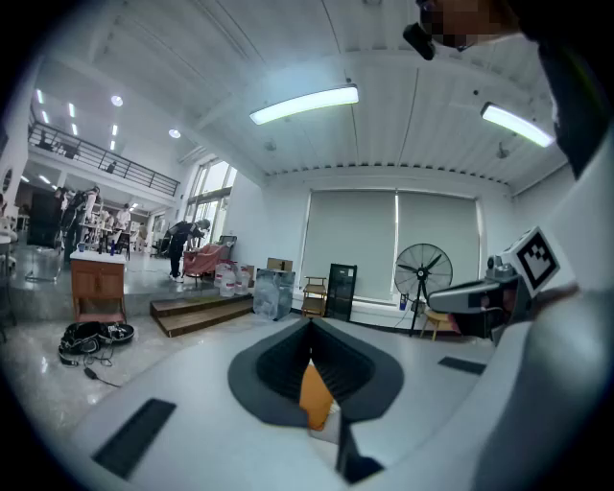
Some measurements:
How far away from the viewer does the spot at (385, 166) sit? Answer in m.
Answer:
approximately 2.241 meters
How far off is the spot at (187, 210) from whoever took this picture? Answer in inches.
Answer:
approximately 199.0 inches
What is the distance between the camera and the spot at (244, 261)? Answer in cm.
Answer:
approximately 311.0 centimeters
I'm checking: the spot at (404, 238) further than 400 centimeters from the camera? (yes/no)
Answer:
no
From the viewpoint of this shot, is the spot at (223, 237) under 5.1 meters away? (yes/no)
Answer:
yes
